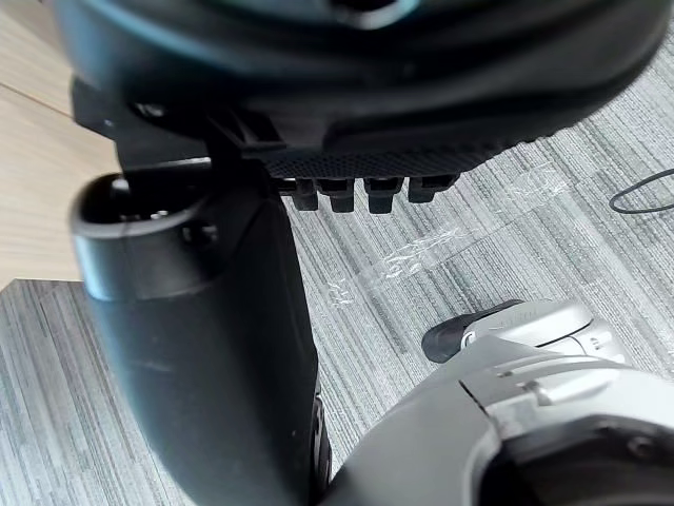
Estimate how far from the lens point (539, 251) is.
520 mm
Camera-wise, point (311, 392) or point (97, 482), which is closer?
point (311, 392)
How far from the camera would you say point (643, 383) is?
78 mm
